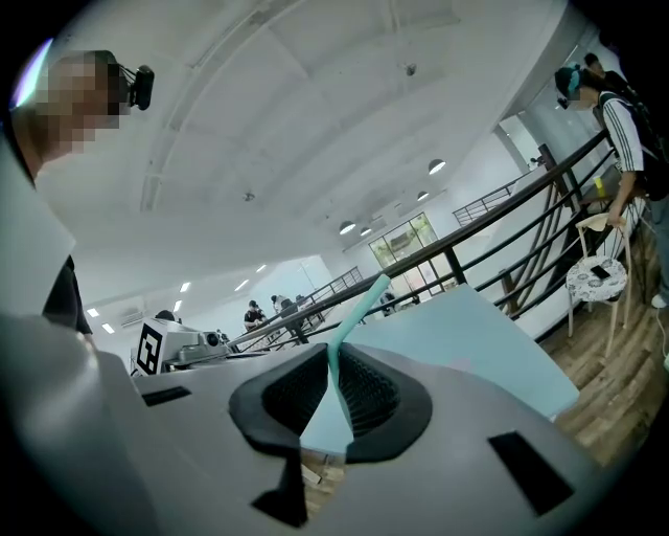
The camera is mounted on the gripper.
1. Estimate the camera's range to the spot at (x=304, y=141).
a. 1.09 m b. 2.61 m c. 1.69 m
b. 2.61 m
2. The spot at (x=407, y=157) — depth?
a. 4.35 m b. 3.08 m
a. 4.35 m
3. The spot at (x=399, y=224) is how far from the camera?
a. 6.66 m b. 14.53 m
a. 6.66 m
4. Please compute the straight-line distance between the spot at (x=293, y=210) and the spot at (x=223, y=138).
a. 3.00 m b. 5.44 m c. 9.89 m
a. 3.00 m
